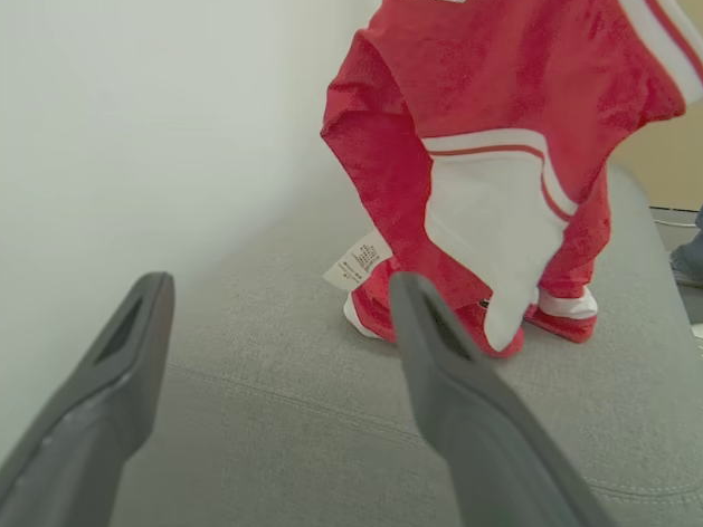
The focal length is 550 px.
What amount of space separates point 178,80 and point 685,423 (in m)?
0.842

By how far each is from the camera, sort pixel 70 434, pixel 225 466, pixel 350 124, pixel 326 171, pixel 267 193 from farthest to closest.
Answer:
1. pixel 326 171
2. pixel 267 193
3. pixel 225 466
4. pixel 350 124
5. pixel 70 434

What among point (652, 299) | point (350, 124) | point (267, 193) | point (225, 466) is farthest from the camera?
point (267, 193)

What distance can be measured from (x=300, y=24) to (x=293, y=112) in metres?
0.204

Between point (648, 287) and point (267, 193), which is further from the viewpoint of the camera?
point (267, 193)

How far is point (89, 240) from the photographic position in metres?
0.773

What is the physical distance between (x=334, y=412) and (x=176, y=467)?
0.589 feet

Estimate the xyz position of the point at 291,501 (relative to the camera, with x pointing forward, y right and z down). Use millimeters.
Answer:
(464, -52, 207)

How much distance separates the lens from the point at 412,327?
0.307 ft

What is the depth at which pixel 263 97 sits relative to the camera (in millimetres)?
1150

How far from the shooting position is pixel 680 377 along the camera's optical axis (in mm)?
488

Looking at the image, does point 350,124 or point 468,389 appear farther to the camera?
point 350,124

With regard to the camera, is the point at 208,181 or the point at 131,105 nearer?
the point at 131,105

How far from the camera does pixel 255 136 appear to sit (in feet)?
3.779

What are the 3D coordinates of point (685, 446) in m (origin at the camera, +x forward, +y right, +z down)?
(0.419, 0.246, 0.135)

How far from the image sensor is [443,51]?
300 millimetres

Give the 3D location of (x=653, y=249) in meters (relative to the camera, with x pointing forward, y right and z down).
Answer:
(0.775, 0.411, -0.019)

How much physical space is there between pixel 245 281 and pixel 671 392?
1.362 feet

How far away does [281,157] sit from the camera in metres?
1.269

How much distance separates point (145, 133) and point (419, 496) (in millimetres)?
693

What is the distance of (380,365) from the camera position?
47.6cm

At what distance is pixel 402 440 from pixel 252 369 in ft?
0.489

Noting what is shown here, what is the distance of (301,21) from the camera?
49.26 inches
